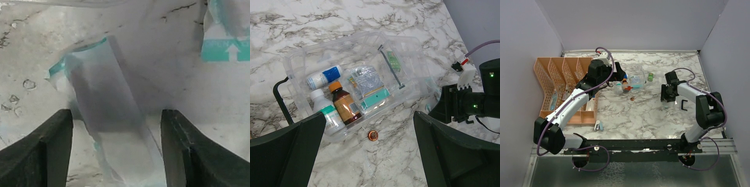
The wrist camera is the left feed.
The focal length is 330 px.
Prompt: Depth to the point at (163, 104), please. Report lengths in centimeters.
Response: 14.8 centimeters.

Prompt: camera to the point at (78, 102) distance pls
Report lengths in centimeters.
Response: 14.9 centimeters.

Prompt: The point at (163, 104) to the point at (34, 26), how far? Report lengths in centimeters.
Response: 6.4 centimeters.

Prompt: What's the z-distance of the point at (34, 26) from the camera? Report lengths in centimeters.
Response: 13.2 centimeters.

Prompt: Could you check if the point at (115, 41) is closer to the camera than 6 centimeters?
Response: Nope.

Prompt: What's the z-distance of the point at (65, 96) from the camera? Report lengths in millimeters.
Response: 150 millimeters.

